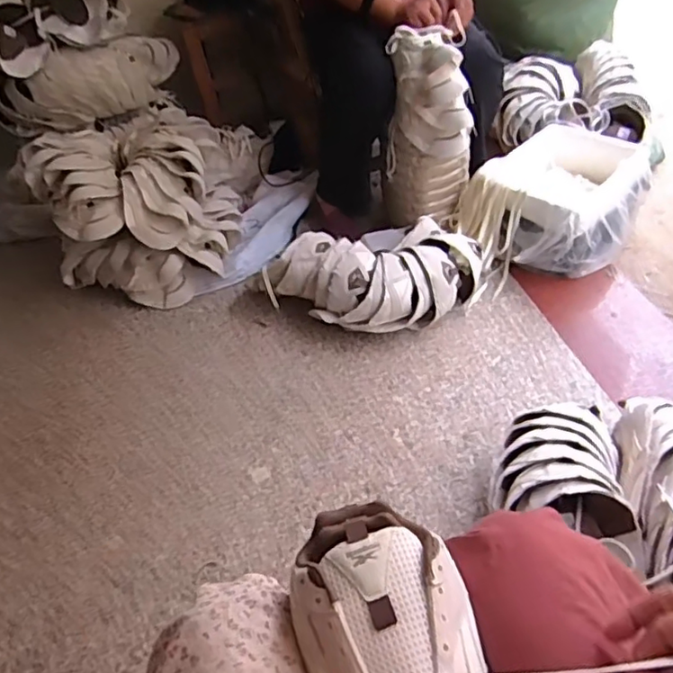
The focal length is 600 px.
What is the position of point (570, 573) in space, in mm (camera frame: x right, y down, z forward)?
(174, 176, 445)

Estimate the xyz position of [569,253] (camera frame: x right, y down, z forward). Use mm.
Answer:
(488, -174, 1238)

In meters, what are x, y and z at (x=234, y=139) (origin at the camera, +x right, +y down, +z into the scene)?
(-0.283, -0.548, 1.667)

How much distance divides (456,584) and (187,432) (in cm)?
77.2

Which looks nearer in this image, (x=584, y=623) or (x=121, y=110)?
(x=584, y=623)

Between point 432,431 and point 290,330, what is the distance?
0.40 meters

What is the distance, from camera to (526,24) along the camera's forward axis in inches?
78.07

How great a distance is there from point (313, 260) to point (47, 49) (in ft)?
3.13

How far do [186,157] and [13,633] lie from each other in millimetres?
958

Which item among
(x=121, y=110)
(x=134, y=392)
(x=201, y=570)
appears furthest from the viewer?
(x=121, y=110)

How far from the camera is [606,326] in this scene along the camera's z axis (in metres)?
1.19

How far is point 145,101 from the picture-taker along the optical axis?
5.468 ft

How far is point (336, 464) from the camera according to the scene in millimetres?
1031

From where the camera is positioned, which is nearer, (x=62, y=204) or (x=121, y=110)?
(x=62, y=204)

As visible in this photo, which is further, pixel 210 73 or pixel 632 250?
pixel 210 73

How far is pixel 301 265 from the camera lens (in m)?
1.22

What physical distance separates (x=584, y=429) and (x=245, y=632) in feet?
2.05

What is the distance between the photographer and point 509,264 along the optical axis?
52.07 inches

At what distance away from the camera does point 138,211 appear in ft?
4.23

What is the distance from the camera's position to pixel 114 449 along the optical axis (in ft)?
3.69

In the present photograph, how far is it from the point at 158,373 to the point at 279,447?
0.33m

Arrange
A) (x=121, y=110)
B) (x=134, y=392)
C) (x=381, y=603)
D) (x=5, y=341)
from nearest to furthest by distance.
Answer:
(x=381, y=603) < (x=134, y=392) < (x=5, y=341) < (x=121, y=110)

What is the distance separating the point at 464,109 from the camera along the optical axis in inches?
48.29
